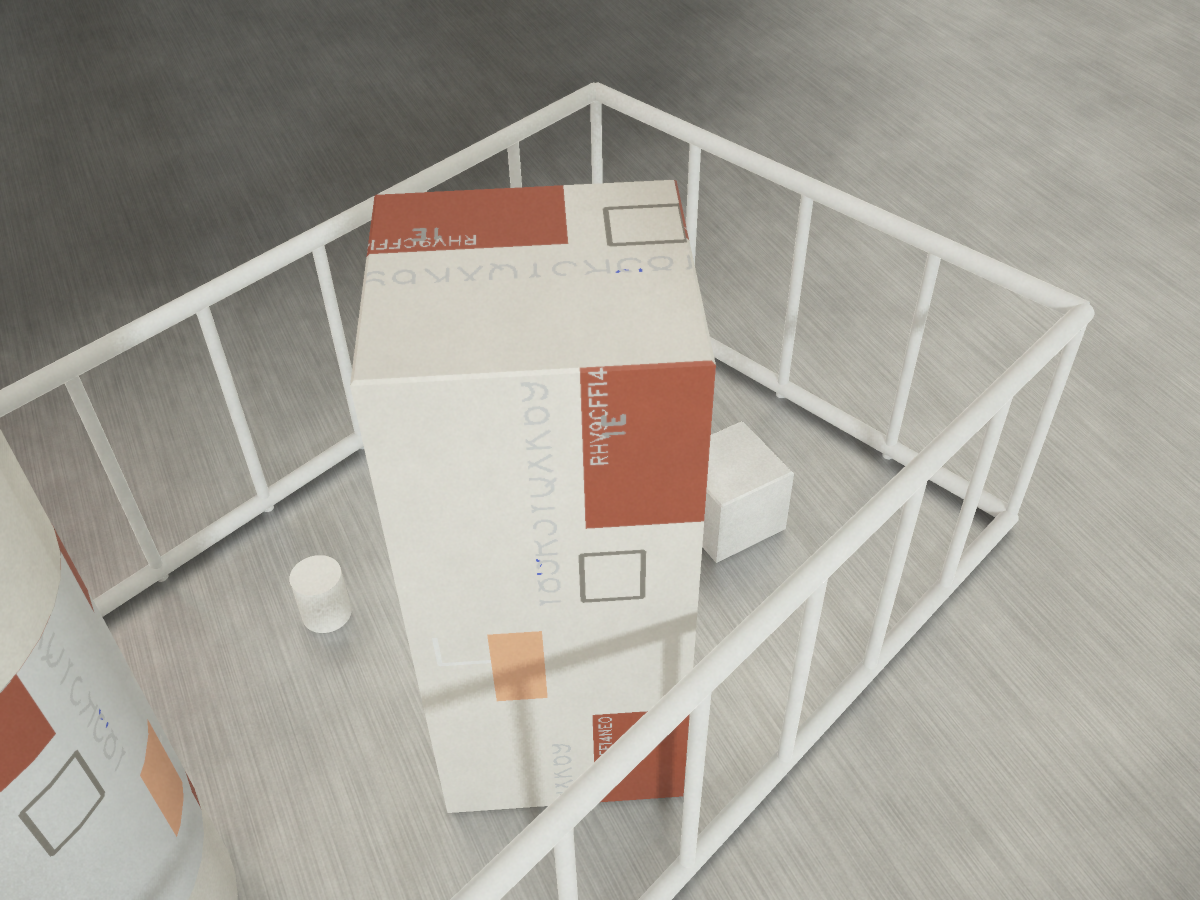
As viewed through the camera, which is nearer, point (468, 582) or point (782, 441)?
point (468, 582)

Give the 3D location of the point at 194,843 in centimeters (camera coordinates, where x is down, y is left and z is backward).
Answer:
(10.7, 11.0, -31.1)

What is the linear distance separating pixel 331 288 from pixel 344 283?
145 mm

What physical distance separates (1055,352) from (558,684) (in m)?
0.187

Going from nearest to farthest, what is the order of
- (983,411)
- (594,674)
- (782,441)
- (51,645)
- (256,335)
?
(51,645) → (594,674) → (983,411) → (782,441) → (256,335)

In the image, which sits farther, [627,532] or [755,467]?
[755,467]

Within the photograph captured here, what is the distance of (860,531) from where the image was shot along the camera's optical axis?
0.306m

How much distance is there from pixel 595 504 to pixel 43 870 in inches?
5.71

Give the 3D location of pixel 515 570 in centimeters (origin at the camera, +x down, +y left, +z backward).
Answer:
(3.0, 2.1, -28.2)

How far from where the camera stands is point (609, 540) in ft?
0.907

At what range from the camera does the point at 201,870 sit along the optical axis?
316 mm

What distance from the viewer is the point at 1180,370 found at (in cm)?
51.2

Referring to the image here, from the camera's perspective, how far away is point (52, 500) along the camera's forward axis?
46.7 cm

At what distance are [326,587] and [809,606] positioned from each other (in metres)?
0.179

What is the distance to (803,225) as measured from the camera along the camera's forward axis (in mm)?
439

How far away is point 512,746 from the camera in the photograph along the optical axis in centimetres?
34.1

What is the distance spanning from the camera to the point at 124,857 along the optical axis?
273 millimetres

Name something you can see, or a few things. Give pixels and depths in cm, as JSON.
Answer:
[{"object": "cube", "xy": [743, 492], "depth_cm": 41.9}, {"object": "box", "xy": [539, 472], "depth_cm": 25.8}]
